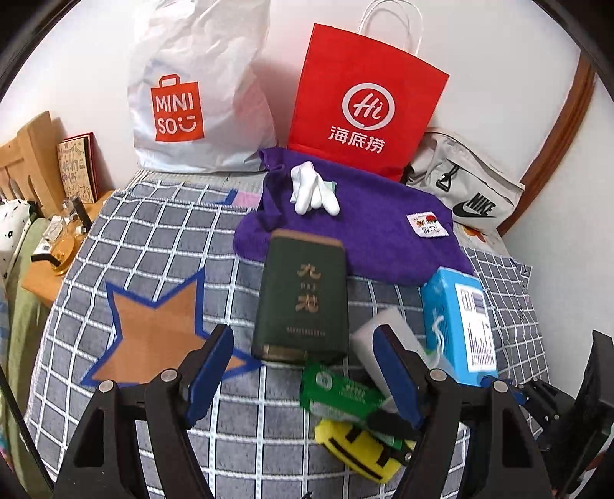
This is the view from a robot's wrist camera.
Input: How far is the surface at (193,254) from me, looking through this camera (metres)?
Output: 0.267 metres.
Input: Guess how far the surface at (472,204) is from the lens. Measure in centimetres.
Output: 40.1 centimetres.
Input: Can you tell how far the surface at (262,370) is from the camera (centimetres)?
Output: 21.3 centimetres.
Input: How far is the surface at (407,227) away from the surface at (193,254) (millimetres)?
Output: 344 millimetres.
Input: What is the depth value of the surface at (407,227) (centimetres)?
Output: 38.5 centimetres.
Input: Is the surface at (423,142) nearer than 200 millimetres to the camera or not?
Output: No.
